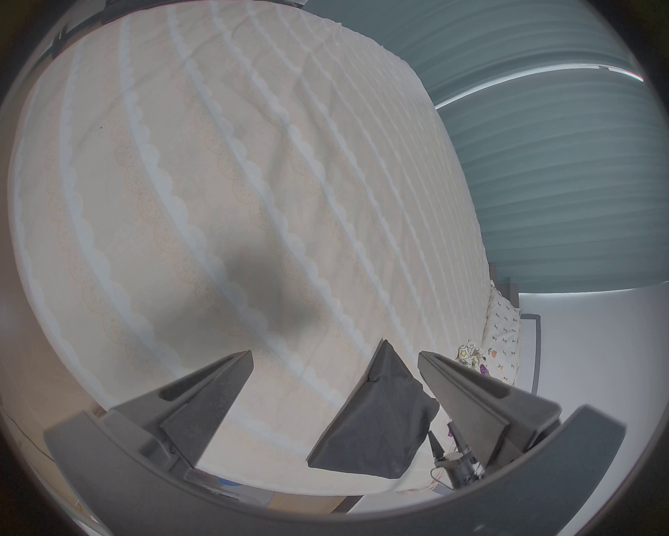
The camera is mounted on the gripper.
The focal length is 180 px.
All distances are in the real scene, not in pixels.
Please compute the straight-line distance between the spot at pixel 339,107 and the spot at pixel 299,108. Round it. Reply in plain English.
Looks like 0.09 metres.
How far back from the lens is the spot at pixel 299,108? Round it. Reply in plain English.
Estimated at 0.18 metres.
Report the depth value at the spot at pixel 427,408. Round it. Reply in plain English.
Approximately 0.32 metres.
Of the spot at pixel 361,109 and the spot at pixel 339,107, which sits deeper in the scene? Reply in plain English.
The spot at pixel 361,109 is more distant.
please estimate depth for the spot at pixel 313,248
Round it. Reply in plain English.
The camera is 0.19 metres from the spot at pixel 313,248.
Compare the depth of the spot at pixel 411,162 and the spot at pixel 403,205. Which is farther? Reply in plain English.
The spot at pixel 411,162, I'd say.
